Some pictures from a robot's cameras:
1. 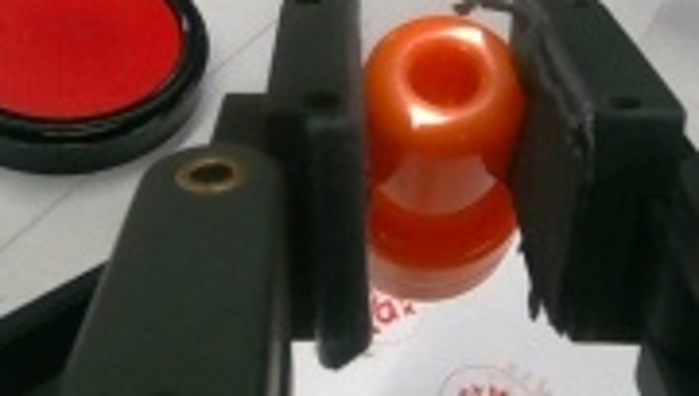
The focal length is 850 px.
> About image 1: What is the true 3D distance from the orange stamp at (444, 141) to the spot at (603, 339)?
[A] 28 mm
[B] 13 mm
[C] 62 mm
A
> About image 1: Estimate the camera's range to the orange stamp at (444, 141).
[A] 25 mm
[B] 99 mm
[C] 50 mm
B
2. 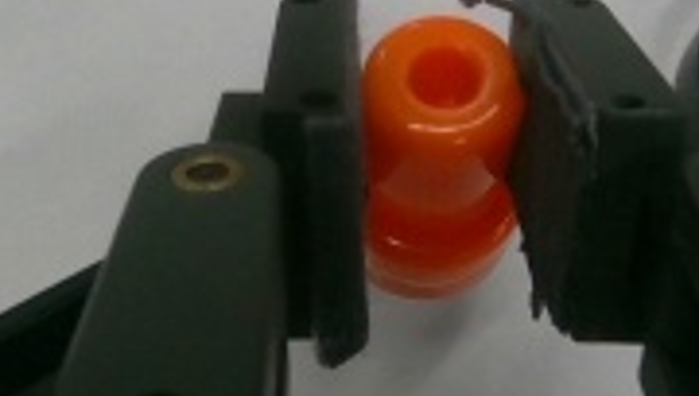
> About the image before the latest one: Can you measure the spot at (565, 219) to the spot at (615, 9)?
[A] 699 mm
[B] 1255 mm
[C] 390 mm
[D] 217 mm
D
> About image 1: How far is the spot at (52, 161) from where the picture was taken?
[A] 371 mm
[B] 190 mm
B
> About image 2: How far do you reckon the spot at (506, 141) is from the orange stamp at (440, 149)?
9 mm
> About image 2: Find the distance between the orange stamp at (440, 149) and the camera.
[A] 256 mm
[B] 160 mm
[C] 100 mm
C
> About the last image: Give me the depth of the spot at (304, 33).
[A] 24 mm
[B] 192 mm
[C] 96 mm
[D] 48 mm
C
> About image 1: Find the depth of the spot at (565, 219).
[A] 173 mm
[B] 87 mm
B
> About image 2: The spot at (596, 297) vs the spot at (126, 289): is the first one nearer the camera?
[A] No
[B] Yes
A
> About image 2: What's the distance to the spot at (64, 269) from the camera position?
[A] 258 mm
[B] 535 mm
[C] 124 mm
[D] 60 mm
C
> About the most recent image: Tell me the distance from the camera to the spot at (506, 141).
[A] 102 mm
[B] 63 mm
A
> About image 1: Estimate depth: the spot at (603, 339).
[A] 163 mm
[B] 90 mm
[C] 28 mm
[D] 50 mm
B
